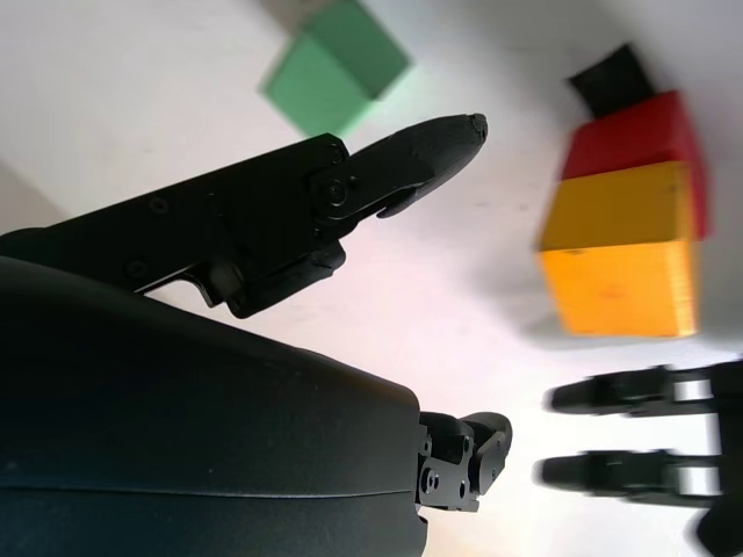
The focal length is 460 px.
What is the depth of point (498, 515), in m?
0.717
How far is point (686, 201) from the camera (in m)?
0.161
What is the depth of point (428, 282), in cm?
37.3
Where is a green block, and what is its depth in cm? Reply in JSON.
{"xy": [339, 66], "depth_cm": 21.0}
